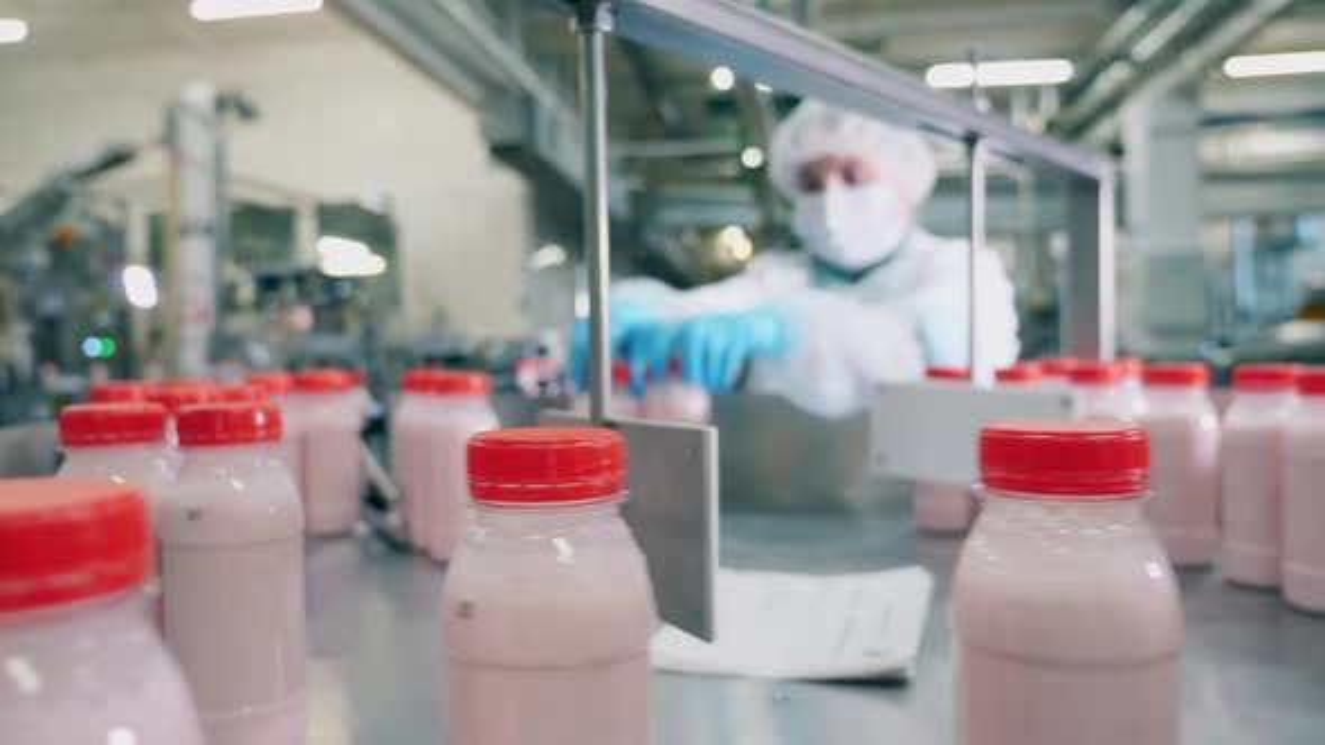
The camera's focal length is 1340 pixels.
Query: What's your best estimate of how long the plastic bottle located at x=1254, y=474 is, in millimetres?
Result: about 157 millimetres
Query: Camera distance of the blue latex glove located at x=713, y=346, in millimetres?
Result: about 1312 millimetres
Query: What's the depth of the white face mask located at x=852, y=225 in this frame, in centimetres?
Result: about 166.2 centimetres
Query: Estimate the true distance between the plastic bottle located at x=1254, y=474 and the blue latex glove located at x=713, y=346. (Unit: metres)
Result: about 0.526 metres
